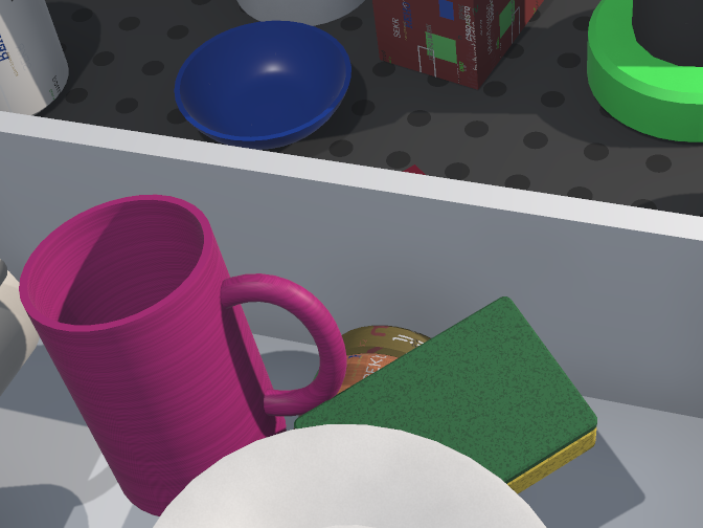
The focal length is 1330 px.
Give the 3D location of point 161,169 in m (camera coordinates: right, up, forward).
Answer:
(-0.081, 0.040, 0.573)

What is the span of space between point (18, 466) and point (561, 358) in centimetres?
25.1

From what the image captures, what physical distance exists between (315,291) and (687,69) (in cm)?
23.7

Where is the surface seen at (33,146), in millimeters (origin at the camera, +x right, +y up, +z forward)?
(-139, 52, 589)

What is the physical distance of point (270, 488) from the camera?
463 mm

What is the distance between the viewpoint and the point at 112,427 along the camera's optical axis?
48.1 cm

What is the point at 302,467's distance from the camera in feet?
1.539

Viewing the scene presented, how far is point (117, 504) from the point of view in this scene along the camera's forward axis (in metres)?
0.595

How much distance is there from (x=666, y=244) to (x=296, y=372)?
0.199 meters

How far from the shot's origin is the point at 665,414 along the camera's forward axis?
59.2 cm

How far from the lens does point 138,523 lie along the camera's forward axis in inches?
23.13

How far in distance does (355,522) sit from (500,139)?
308 millimetres

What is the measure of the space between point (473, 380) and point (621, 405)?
0.426ft

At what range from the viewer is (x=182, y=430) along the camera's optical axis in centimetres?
48.0

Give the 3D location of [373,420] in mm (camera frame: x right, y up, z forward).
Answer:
(8, -58, 493)

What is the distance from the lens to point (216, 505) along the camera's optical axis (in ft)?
1.493

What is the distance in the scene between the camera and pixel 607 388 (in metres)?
0.593
